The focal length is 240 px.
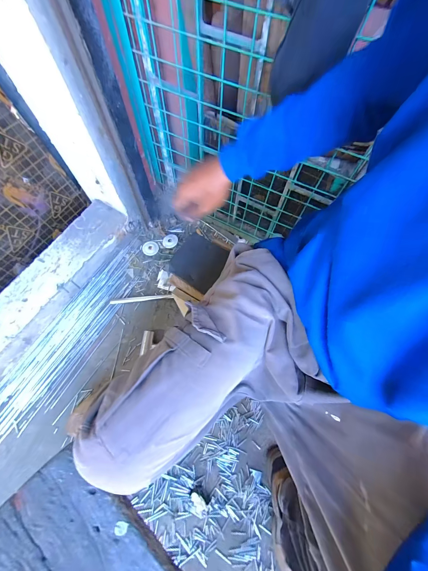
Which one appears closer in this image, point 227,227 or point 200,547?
point 200,547

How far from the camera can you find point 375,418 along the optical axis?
1.107ft

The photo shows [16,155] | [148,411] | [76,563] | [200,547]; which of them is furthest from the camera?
[16,155]

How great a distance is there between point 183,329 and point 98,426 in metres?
0.151

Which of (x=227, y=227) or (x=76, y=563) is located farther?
(x=227, y=227)

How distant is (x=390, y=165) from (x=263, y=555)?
91.4cm

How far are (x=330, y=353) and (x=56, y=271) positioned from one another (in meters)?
0.828

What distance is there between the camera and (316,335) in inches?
11.96

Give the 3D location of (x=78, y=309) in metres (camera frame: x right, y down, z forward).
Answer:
(-0.463, 0.082, 0.815)

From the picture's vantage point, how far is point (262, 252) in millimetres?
369

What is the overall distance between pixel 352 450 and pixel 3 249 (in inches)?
40.71

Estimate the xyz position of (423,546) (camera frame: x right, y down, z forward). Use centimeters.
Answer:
(20.0, 24.9, 22.8)

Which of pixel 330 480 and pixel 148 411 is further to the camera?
pixel 330 480

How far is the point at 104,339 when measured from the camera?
0.790m

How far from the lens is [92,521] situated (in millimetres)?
321

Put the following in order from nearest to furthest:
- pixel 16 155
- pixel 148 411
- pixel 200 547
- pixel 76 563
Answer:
pixel 148 411 → pixel 76 563 → pixel 200 547 → pixel 16 155

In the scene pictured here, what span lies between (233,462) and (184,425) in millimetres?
537

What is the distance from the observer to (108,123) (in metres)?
0.535

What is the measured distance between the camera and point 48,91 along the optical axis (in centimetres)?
56.1

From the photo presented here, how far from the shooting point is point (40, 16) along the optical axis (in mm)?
391

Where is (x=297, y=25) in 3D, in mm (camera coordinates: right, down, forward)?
(113, -353, 324)

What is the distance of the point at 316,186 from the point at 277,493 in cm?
79.0

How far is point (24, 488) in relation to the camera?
333mm
